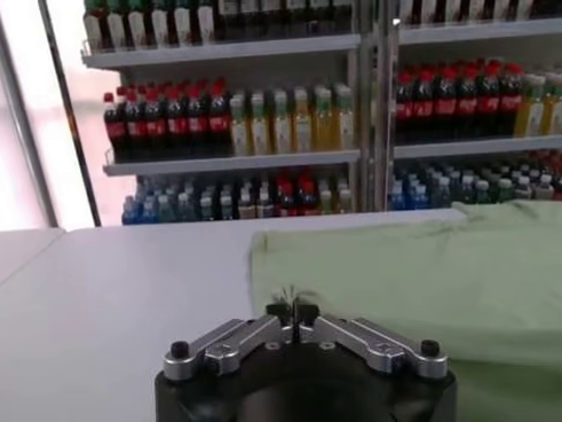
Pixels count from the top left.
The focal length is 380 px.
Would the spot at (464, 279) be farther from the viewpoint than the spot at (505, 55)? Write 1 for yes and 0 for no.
0
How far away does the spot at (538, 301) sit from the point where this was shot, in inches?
The camera is 15 in from the spot at (538, 301).
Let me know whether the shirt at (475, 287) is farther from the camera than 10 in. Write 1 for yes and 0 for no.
1
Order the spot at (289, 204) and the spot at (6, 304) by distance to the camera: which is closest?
Looks like the spot at (6, 304).
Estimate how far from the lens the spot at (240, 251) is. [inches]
It's roughly 21 in from the lens.
